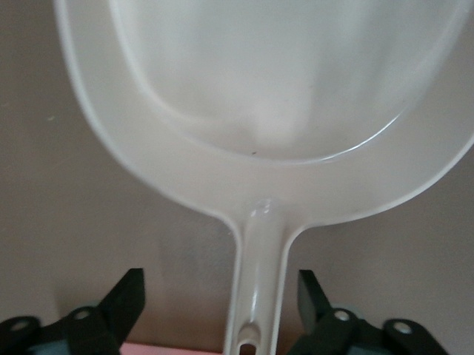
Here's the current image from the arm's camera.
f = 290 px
Distance from the fingertips to the pan near (x=274, y=97): 125 mm.
Aligning the TCP with the handle near (x=259, y=289) requires a shift to the right.
The approach-axis offset between the TCP and the handle near (x=259, y=289) is 9 mm.
